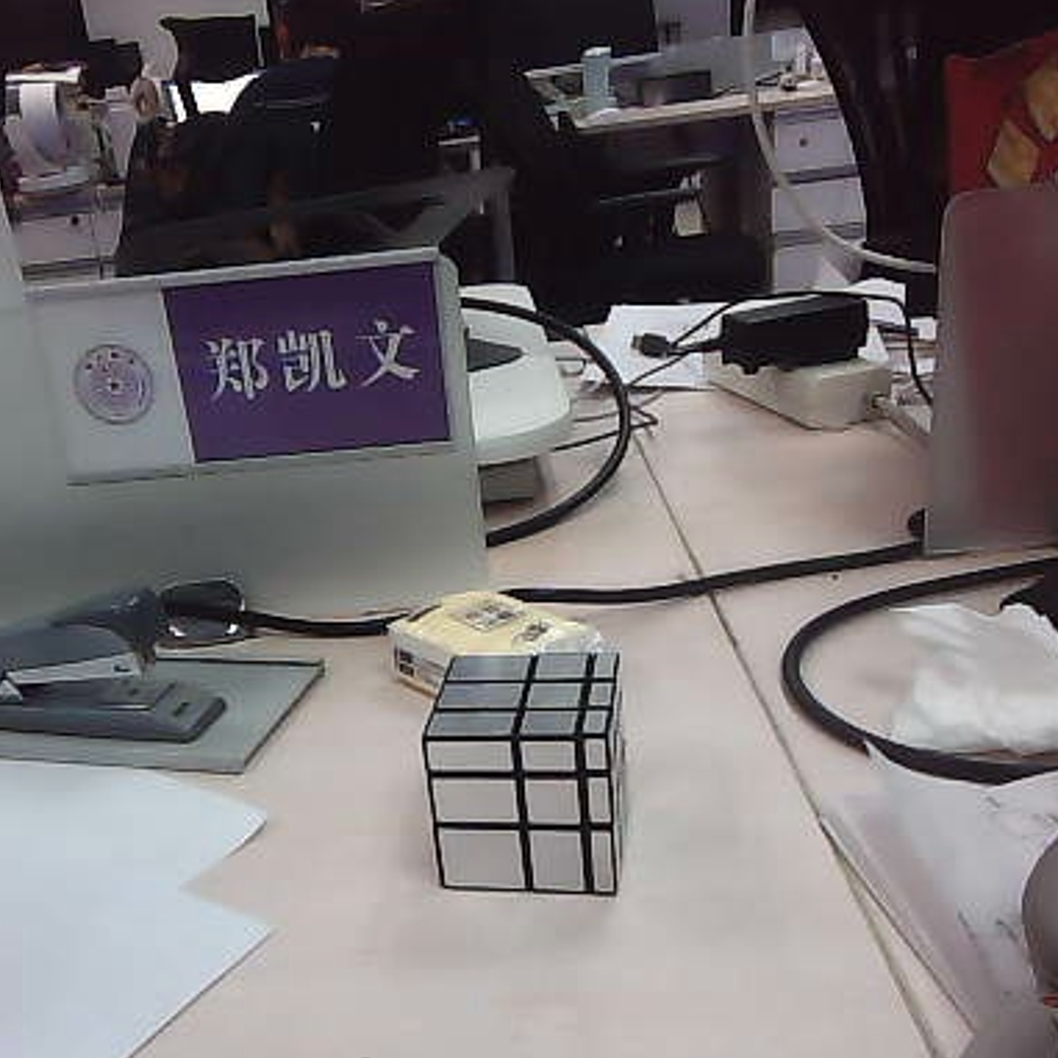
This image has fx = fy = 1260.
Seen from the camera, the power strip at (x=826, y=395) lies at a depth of 788 millimeters.
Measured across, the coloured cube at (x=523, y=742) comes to 60 millimeters.
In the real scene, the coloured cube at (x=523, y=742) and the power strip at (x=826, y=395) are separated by 506 millimeters, point to point.
